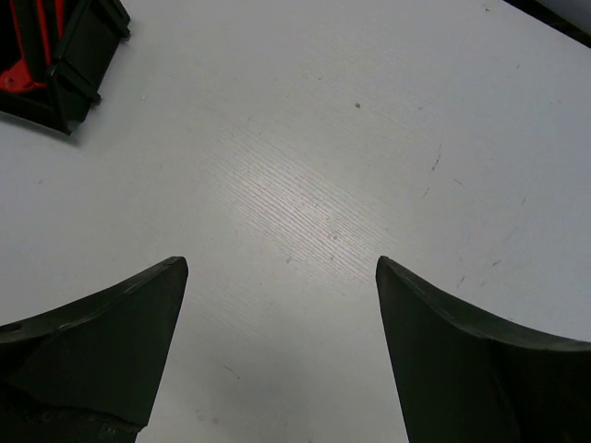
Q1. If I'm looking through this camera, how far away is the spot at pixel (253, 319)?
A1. 383 mm.

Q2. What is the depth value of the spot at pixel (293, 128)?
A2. 416 mm.

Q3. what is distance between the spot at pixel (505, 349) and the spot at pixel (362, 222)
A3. 340 mm.

